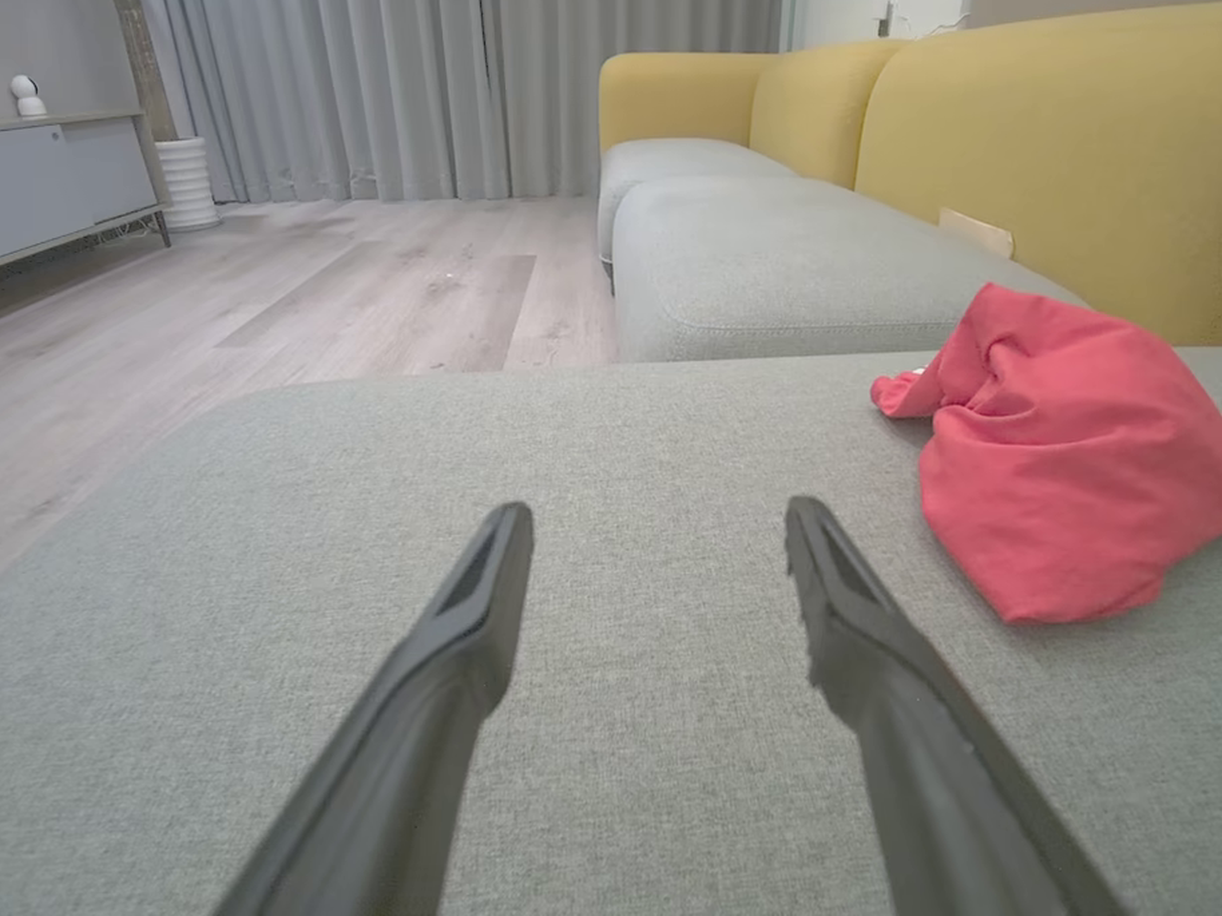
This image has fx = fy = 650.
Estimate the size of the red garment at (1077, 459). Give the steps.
Real size ≈ 14.3 cm
Opposite edges: (960, 325), (1170, 566)
Size in pixels = √((1170 - 960)² + (566 - 325)²) = 320 px
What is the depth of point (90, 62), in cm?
260.2
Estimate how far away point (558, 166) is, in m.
3.65
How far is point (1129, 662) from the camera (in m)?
0.25
